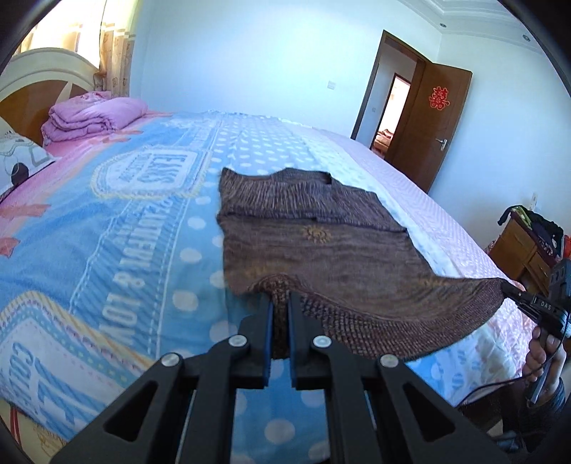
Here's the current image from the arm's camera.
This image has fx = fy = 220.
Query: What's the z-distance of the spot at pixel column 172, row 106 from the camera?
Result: 68.3in
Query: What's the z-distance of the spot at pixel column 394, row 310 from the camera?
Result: 10.4in
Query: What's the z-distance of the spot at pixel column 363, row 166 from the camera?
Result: 32.5in
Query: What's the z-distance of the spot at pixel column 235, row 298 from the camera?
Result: 9.6in
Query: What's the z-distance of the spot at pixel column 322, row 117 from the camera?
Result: 83.4in
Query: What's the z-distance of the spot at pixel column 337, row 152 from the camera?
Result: 35.0in
